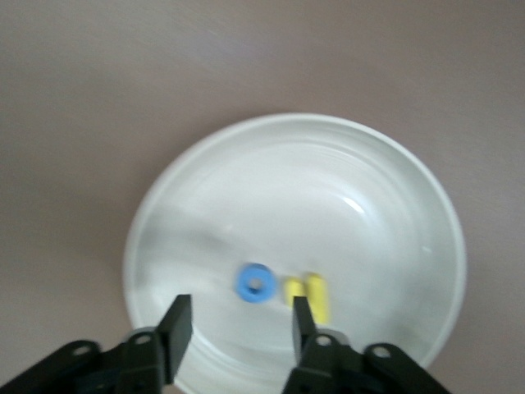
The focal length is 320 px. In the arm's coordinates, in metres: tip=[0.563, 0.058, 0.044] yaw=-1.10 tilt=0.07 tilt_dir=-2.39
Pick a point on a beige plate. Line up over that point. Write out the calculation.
Beige plate: pixel (295, 165)
Spot straight below the gripper: (245, 280)
Gap right in the picture ≈ 0.031 m
Gap up in the picture ≈ 0.073 m
Picture right, in the arm's axes = (cos(yaw), sin(yaw)) = (cos(-1.10), sin(-1.10)) = (0.454, -0.891)
Picture up, in the arm's axes = (-sin(yaw), cos(yaw)) = (0.891, 0.454)
Move = gap right × picture right + gap up × picture up = 0.031 × (0.454, -0.891) + 0.073 × (0.891, 0.454) = (0.079, 0.006) m
Goal = tip + move = (0.563, 0.058) + (0.079, 0.006) = (0.642, 0.064) m
Distance to move = √(0.079² + 0.006²) = 0.079 m
Lined up before the move (within 0.02 m)? 0.079 ≥ 0.02, so no
